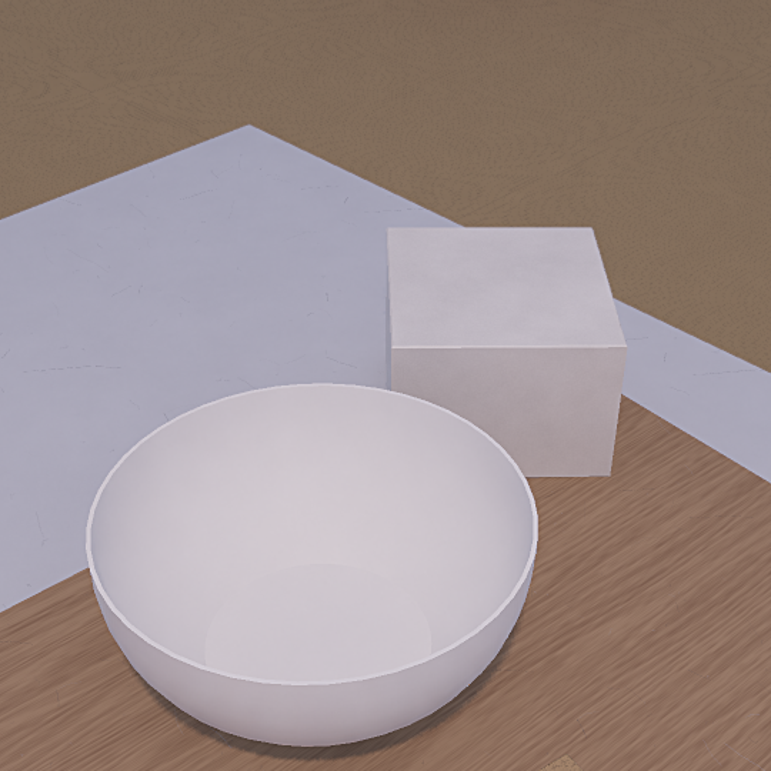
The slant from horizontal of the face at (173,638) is 42 deg.
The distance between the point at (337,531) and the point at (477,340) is 110 millimetres.
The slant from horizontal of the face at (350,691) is 89 deg.
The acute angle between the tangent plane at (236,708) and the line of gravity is 8 deg.
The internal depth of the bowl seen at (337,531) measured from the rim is 72 millimetres.
